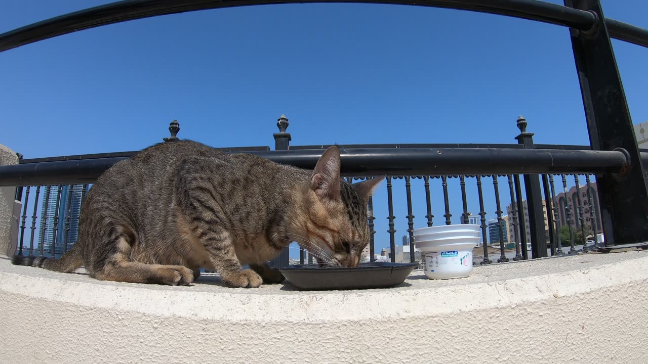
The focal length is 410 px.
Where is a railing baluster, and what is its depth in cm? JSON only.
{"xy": [483, 221], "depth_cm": 239.0}
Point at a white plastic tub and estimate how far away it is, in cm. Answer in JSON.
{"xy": [447, 235], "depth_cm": 75.8}
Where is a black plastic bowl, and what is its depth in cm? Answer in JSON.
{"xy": [348, 276], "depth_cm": 63.2}
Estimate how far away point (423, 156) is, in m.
0.785
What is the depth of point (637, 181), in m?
0.841
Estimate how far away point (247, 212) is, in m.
0.937
